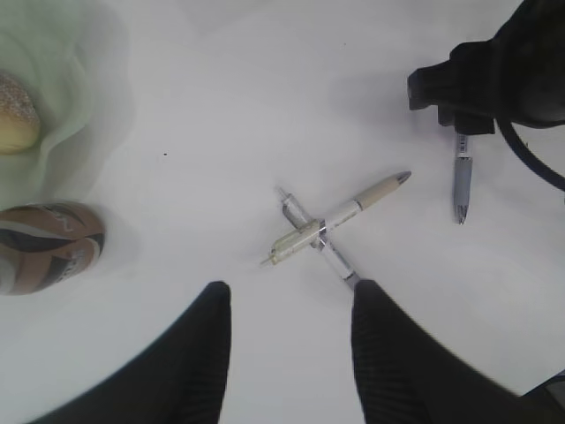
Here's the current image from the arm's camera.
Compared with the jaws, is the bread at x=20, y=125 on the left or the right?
Left
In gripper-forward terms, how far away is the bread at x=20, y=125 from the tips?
20.8 cm
